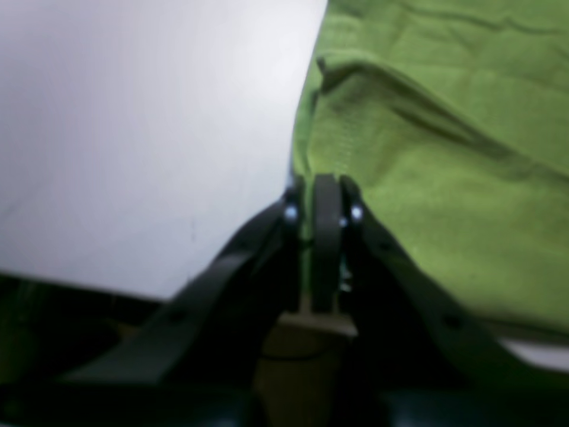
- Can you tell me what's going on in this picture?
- A dark gripper is at the edge of a folded green cloth that lies on a plain white surface.
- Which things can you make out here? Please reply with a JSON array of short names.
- ["green cloth", "white surface", "dark gripper fingers"]
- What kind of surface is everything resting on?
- A plain white, flat surface
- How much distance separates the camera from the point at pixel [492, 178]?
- 14.2 centimeters.
